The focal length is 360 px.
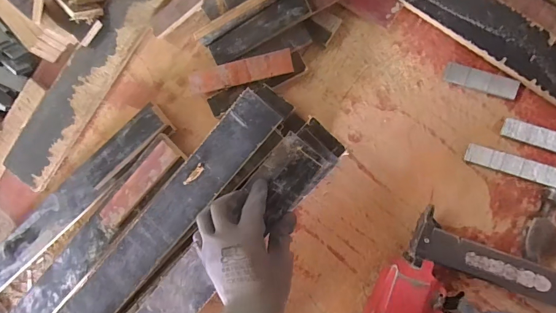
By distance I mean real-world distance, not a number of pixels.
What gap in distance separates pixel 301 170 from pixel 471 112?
0.944 feet

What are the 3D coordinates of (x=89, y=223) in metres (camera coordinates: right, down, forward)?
(-0.326, 0.116, 0.614)

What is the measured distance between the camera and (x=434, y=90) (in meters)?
0.53

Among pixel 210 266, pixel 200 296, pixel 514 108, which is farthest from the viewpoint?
pixel 514 108

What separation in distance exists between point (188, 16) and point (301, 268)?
1.441 feet

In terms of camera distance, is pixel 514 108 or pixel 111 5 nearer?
pixel 514 108

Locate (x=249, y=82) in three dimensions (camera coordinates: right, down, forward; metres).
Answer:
(-0.044, -0.114, 0.549)

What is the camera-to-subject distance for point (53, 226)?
62.2cm

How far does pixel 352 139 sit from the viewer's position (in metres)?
0.55

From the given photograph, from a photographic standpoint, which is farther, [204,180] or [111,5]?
[111,5]

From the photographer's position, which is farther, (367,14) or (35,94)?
(35,94)

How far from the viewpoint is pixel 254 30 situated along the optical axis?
53.1 cm

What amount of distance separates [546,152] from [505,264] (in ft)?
0.57

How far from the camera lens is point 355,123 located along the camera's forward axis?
1.801 feet

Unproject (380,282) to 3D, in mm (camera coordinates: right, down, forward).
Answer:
(144, 178, 502)

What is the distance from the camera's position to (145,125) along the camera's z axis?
1.861 feet

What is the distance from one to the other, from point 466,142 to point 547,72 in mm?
141

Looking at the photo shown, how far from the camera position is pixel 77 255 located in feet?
2.03

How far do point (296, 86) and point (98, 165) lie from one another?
0.35 metres

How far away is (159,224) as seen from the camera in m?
0.50

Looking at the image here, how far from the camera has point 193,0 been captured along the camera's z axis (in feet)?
1.85

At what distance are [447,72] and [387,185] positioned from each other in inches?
7.44

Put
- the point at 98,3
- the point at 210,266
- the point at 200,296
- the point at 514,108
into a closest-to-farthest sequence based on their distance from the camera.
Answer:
1. the point at 210,266
2. the point at 200,296
3. the point at 514,108
4. the point at 98,3
